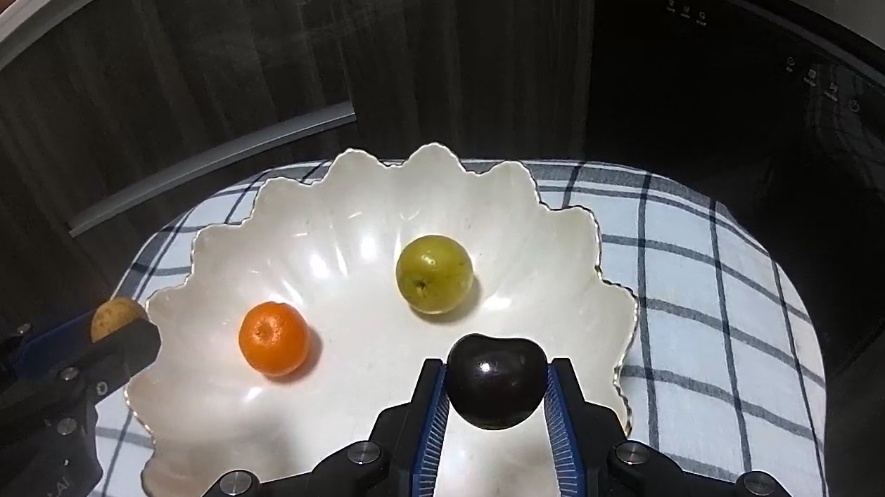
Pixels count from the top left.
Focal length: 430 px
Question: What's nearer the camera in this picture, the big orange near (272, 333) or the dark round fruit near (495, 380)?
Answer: the dark round fruit

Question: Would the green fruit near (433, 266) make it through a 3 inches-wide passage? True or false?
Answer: true

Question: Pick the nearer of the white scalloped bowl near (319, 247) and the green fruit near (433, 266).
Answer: the green fruit

